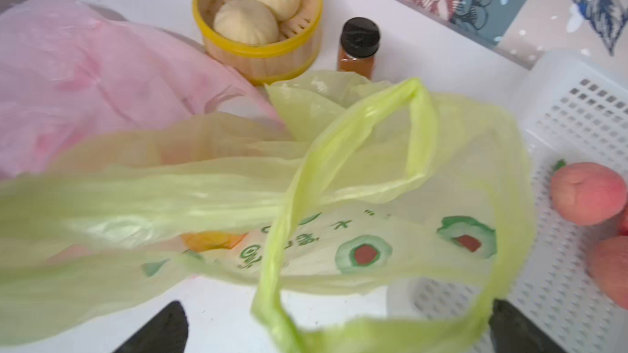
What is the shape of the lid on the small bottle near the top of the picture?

The lid is round.

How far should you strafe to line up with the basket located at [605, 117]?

30.6 cm to the right

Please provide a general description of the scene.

The photograph shows a white surface on which translucent green and pink plastic bags are spread. Various other items surround the bags, including pale buns in a yellow container, a small jar with a black lid, and a white perforated basket holding pinkish fruit. Two dark, blurred gripper tips are visible at the bottom edge.

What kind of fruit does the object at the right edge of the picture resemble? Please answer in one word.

Peach

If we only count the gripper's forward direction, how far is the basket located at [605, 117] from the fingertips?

26.5 cm

